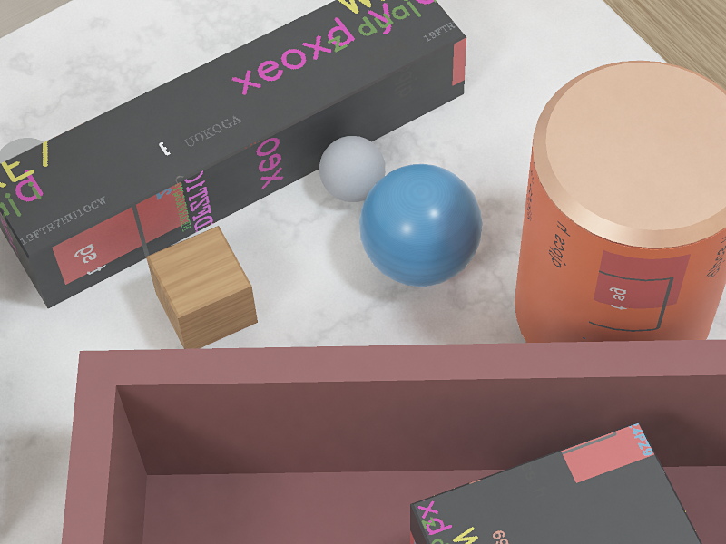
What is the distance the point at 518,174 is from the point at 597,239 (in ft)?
0.464

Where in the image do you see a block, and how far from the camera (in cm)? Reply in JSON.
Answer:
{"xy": [202, 288], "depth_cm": 58.9}

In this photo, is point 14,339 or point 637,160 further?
point 14,339

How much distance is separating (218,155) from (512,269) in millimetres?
121

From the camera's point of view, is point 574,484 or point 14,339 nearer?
point 574,484

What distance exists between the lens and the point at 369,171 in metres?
0.623

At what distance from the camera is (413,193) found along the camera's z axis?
0.588m

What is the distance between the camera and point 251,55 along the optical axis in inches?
24.87

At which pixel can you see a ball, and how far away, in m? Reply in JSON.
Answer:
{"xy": [420, 225], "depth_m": 0.585}

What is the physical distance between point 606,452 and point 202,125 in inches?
8.19

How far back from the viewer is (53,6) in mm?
1079

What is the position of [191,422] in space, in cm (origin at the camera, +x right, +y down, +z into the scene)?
(-5.8, 5.1, 54.3)

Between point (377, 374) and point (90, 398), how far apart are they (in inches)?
3.63

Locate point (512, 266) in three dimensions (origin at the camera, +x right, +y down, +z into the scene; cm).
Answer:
(5.8, -0.2, 62.5)

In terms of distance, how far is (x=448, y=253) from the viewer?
1.937ft

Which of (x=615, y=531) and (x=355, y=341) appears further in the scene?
(x=355, y=341)

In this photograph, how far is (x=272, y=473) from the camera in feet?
1.902

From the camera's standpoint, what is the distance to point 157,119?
0.617 meters

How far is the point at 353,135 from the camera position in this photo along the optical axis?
2.114ft
